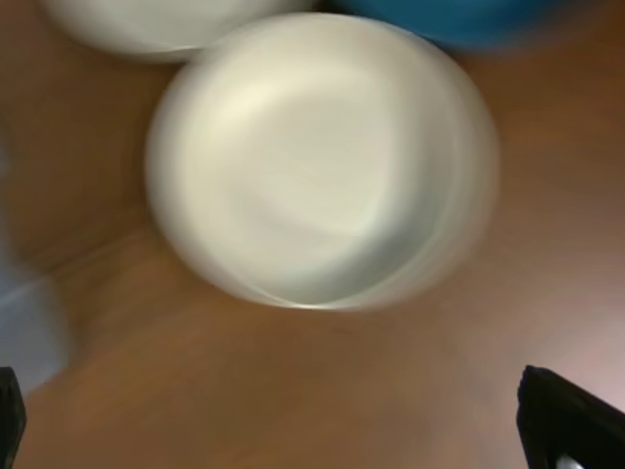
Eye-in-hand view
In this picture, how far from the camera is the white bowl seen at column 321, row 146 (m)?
0.369 metres
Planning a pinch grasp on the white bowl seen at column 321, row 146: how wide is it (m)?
0.256 metres
